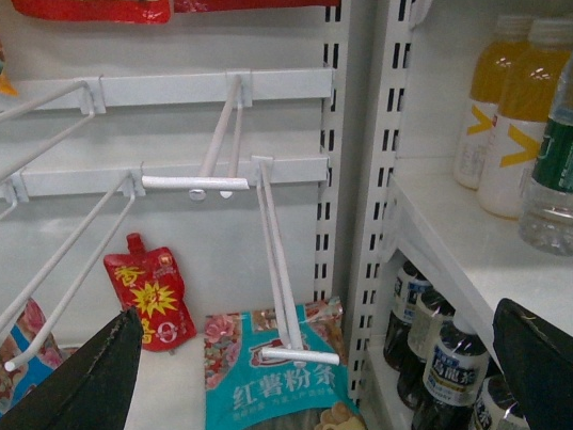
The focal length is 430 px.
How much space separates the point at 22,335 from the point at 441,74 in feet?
1.63

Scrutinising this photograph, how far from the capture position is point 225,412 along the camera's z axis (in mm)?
492

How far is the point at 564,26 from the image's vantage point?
36.8cm

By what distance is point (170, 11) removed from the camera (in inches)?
15.39

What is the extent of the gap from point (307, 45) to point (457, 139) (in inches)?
8.71

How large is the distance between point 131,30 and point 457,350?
46.9 cm

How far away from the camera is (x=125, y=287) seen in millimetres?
567

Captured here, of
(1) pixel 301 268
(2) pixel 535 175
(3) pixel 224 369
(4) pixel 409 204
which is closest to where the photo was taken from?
(2) pixel 535 175

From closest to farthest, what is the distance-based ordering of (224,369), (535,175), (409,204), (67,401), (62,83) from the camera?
(67,401) < (535,175) < (62,83) < (409,204) < (224,369)

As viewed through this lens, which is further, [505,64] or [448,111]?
[448,111]

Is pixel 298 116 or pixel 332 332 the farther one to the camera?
pixel 332 332

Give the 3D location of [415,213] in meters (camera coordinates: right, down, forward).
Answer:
(0.141, 0.000, 0.473)

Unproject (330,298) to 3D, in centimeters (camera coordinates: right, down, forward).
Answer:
(6.5, 12.5, 63.6)

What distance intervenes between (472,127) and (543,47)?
110mm

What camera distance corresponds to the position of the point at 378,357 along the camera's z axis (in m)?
0.67

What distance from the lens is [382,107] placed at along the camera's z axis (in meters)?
0.52

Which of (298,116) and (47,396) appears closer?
(47,396)

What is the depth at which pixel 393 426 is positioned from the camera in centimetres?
56.2

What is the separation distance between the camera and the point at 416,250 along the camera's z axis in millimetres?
474

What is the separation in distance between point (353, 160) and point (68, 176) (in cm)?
34.9

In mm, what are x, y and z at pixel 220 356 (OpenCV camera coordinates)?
(-90, 195, 574)

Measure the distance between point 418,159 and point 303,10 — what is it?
23.0cm

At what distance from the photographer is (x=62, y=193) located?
485 millimetres
